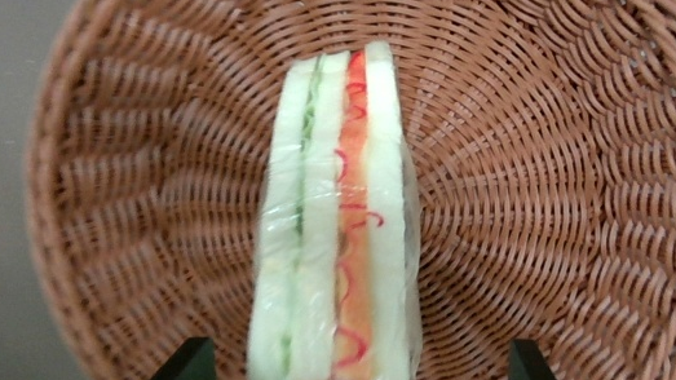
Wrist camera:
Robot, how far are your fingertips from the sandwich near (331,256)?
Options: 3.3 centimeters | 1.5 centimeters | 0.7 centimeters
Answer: 3.3 centimeters
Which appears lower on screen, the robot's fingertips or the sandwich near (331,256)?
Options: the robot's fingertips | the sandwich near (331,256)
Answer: the robot's fingertips
